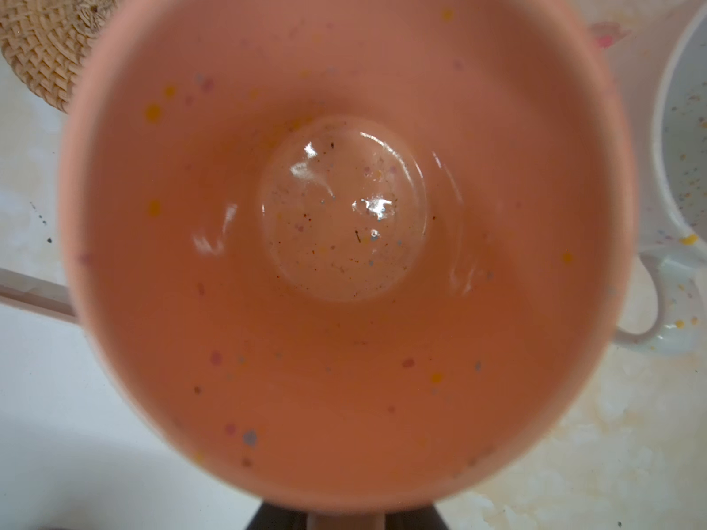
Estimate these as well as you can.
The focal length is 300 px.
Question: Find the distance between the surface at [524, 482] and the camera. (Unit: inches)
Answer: The camera is 9 inches from the surface at [524, 482].

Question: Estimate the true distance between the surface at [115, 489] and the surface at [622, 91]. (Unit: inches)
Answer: About 13 inches.

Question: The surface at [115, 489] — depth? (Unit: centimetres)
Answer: Roughly 20 centimetres from the viewpoint.

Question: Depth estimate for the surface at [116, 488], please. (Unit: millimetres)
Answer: Estimated at 195 millimetres.

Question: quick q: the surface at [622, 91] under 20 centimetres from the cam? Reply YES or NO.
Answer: YES

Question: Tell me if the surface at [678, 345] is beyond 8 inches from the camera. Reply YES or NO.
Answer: NO

